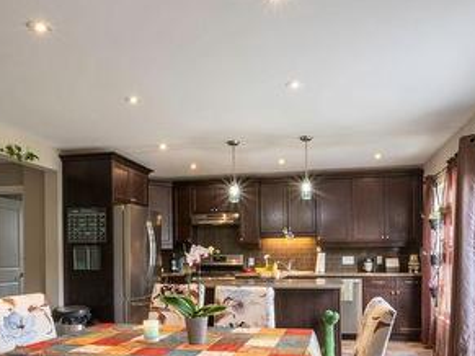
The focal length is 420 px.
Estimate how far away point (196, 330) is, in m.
2.031
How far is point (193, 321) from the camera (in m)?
2.045
